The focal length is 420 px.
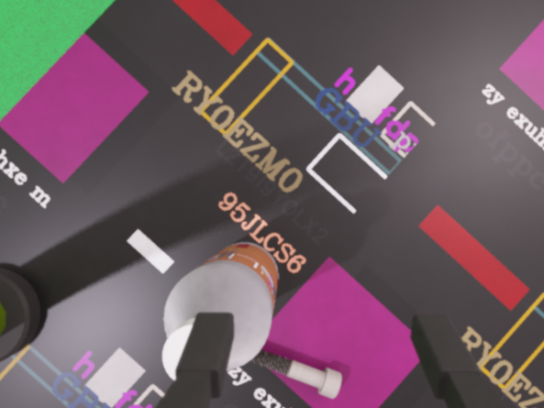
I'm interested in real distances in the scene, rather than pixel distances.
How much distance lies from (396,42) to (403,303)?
0.27m

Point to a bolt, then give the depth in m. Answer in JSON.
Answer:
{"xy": [302, 372], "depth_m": 0.408}

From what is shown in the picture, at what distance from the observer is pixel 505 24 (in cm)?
41.6

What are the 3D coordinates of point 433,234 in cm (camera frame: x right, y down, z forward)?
(16.5, 3.1, 42.1)

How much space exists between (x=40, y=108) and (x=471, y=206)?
445mm

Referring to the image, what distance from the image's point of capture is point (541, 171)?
0.41 metres

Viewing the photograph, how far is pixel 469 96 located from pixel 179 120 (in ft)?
0.97

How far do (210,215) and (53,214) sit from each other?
0.15 metres

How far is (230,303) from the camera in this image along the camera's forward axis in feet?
0.81

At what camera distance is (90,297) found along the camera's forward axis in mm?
437

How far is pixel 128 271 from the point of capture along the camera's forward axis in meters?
0.43

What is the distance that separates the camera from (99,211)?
1.432 feet

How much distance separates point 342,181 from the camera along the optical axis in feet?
1.39

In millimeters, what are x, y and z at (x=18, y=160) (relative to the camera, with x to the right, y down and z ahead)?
(-249, -43, 440)

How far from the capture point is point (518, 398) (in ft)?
1.37

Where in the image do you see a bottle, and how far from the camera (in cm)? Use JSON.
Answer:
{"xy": [225, 292], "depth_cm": 25.3}
